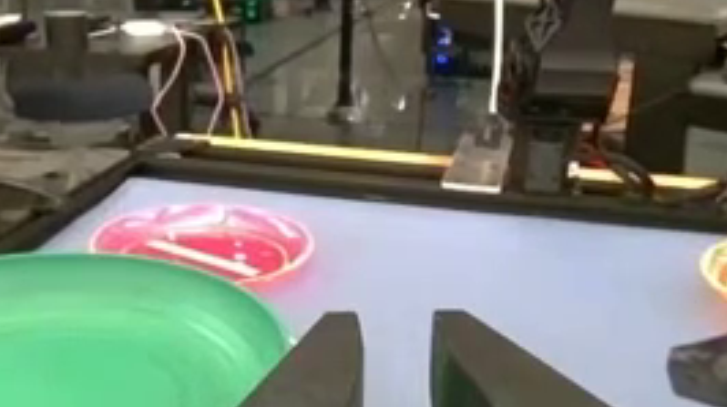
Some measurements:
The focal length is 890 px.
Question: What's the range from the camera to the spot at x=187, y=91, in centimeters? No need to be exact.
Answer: 248 cm

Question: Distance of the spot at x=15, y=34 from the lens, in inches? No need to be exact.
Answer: 81 in

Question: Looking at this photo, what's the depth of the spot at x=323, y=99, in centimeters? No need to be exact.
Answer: 370 cm

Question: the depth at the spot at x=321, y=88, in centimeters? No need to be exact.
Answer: 369 cm

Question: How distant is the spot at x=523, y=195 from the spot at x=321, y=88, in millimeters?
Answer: 2978 mm

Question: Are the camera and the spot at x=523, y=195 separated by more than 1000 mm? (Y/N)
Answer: N

